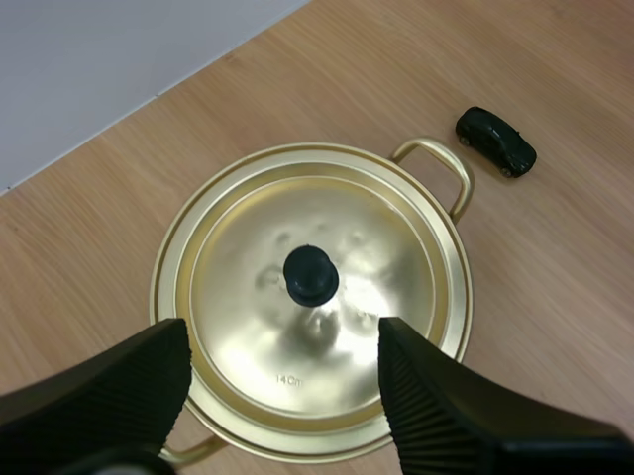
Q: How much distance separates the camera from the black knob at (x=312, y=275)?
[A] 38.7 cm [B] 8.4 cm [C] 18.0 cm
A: C
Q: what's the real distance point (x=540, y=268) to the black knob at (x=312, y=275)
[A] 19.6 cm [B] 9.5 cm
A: A
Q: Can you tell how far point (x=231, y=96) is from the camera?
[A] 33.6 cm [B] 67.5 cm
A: A
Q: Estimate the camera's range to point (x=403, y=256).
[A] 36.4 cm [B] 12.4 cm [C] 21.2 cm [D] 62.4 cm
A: C
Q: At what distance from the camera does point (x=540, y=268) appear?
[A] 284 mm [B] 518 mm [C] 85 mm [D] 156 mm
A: A
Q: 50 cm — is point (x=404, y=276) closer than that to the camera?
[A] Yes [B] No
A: A
